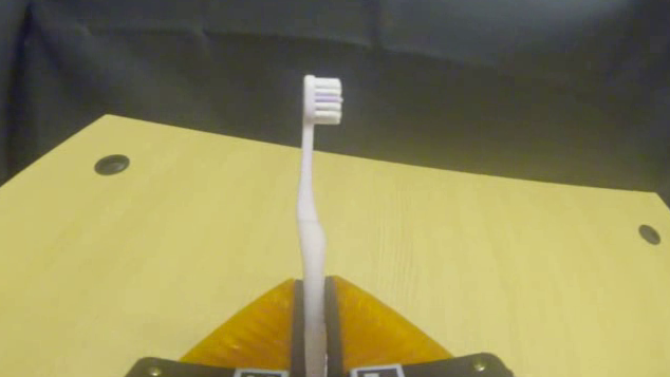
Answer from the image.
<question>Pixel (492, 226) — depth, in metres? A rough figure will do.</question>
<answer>Around 0.41 m.</answer>
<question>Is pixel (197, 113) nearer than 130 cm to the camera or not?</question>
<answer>yes</answer>
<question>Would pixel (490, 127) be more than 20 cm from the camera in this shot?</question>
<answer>yes</answer>
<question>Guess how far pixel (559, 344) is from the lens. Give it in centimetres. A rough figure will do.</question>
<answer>Approximately 26 cm.</answer>
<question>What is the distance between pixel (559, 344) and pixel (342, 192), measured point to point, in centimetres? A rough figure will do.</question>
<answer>approx 34 cm</answer>
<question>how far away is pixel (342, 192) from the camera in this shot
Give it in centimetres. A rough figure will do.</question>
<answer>Close to 45 cm.</answer>
